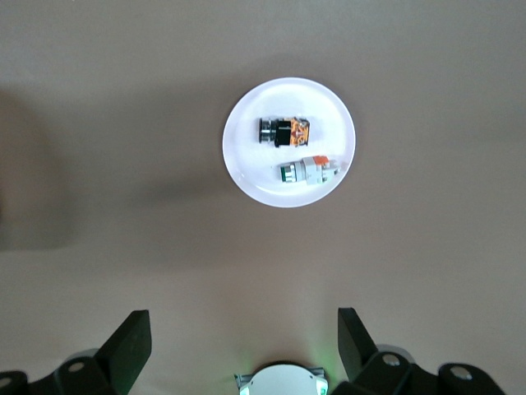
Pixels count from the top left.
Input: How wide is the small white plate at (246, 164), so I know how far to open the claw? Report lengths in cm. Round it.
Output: ~19 centimeters.
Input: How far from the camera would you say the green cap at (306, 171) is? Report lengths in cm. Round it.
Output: ~44 centimeters.
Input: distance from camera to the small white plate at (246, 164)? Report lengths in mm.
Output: ~469 millimeters.
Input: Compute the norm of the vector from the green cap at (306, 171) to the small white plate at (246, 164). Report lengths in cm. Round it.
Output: ~9 centimeters.
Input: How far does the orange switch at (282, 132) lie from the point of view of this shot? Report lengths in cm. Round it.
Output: ~43 centimeters.
